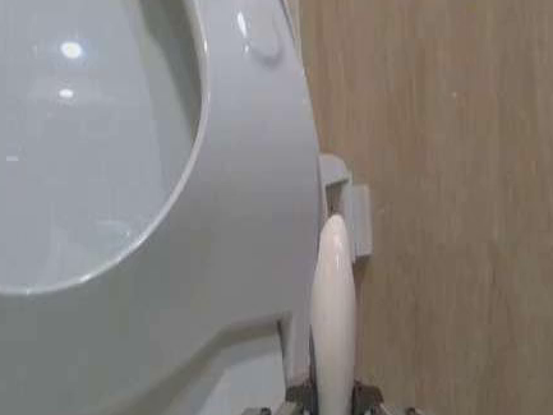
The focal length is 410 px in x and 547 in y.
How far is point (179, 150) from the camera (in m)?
0.307
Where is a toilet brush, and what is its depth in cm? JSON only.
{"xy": [332, 322], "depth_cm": 18.5}
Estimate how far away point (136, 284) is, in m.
0.240
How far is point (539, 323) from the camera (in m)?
0.460
